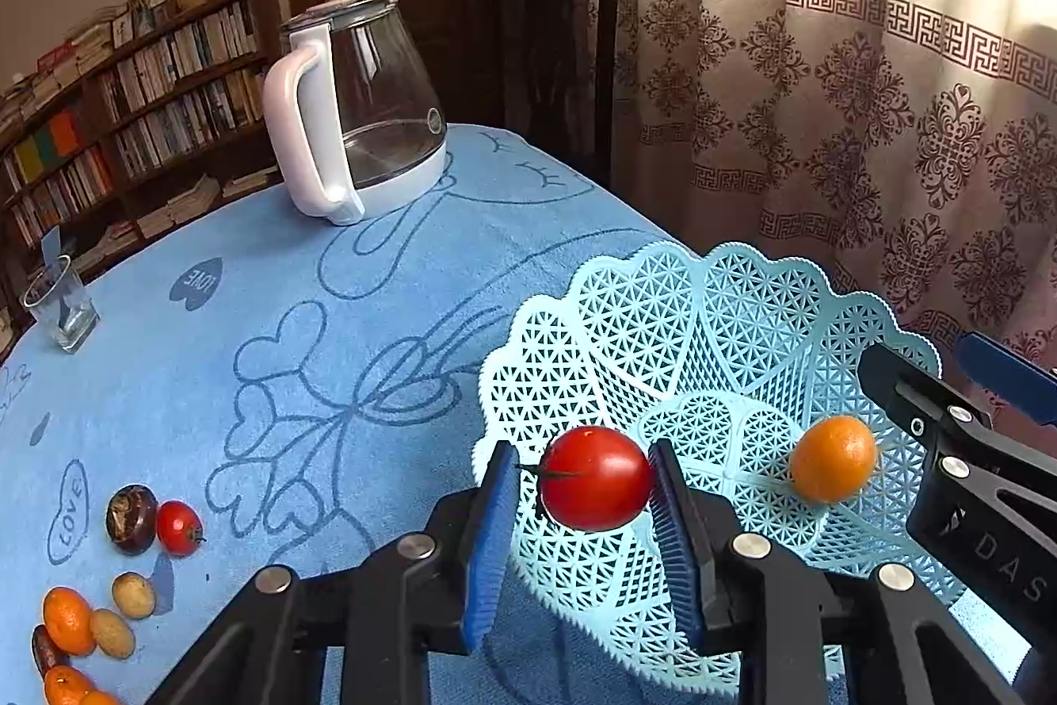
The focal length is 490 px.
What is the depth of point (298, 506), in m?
0.200
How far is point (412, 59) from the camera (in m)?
0.356
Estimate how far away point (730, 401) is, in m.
0.242
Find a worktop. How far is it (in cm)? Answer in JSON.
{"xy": [286, 298], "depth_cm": 30.9}
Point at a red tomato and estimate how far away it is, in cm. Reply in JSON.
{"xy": [593, 477], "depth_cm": 10.5}
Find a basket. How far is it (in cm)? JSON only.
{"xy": [669, 315], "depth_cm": 25.4}
